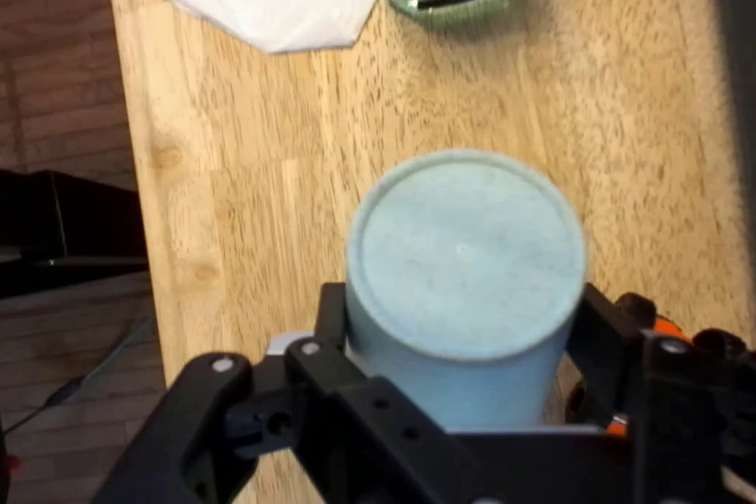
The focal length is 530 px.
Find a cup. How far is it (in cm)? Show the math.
Position in the image: (467, 244)
Edge pixels: (346, 252), (571, 323)
Apparent size = √((571 − 346)² + (323 − 252)²) = 236 px
Actual size ≈ 5.0 cm
Depth = focal length × actual size ÷ apparent size = 530 × 5.0 ÷ 236 = 11.2 cm
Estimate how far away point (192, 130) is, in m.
0.288
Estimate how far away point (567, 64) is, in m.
0.272
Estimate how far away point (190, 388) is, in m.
0.105
